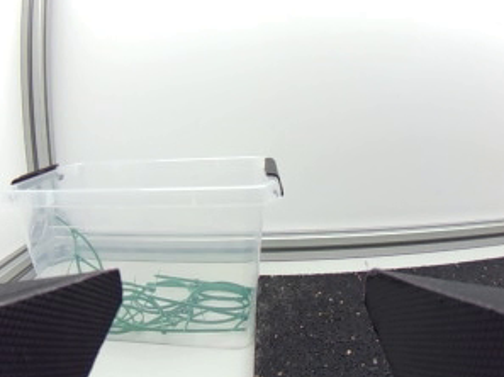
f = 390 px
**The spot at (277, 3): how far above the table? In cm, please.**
40.6cm.

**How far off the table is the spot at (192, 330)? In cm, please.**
1.8cm.

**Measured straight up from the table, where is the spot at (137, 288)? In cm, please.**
7.0cm.

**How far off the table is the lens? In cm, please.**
24.3cm.

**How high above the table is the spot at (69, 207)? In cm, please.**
15.9cm.

